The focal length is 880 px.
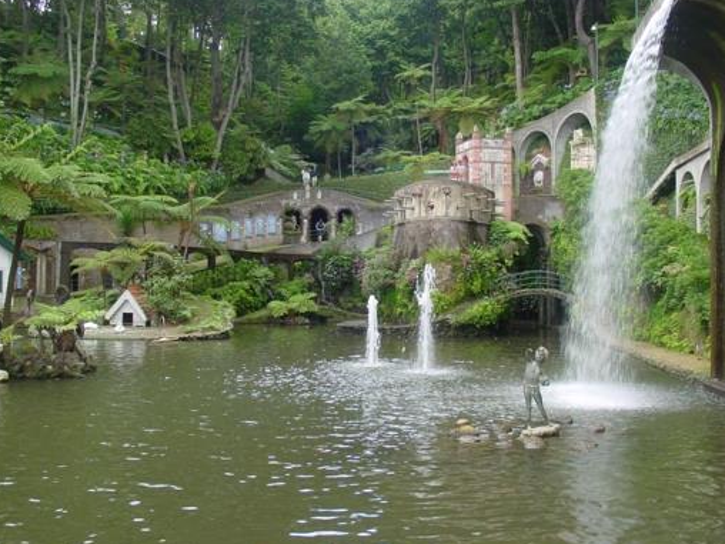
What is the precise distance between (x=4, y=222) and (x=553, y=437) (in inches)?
1334

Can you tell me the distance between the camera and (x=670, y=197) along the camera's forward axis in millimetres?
35443

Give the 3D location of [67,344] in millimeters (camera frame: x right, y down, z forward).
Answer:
(-6421, 1587, 19193)

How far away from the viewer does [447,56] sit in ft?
205

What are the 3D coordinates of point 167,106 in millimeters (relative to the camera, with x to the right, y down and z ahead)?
(-11786, -10019, 53289)

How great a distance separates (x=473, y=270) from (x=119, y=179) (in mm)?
18884

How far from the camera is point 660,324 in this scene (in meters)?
24.4

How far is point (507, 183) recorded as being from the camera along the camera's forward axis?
127 feet

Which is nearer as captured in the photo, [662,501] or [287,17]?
[662,501]

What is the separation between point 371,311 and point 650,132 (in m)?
16.7

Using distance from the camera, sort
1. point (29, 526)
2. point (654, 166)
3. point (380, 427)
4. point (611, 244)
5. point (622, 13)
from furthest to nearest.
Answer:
point (622, 13) → point (654, 166) → point (611, 244) → point (380, 427) → point (29, 526)

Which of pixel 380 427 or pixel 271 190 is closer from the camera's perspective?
pixel 380 427

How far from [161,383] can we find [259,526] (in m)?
10.4

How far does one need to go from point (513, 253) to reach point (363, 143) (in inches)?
1319

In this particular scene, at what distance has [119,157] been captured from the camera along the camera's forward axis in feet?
150

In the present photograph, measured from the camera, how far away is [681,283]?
22803 millimetres

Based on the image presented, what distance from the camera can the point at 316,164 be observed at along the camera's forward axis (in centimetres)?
6423

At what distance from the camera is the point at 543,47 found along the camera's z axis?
5444cm

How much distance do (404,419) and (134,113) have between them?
142 ft

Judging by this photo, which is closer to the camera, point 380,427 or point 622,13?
point 380,427

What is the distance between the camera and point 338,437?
1195 centimetres

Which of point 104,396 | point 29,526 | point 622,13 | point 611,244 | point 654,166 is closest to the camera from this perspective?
point 29,526

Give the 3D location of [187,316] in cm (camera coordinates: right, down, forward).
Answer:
(-638, 162, 3210)
